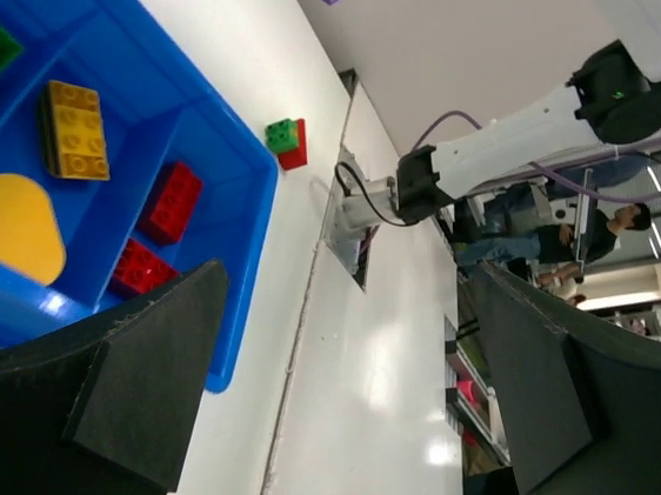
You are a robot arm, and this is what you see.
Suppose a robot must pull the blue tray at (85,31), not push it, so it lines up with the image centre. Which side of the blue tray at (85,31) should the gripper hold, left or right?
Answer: right
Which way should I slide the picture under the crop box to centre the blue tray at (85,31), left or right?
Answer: right
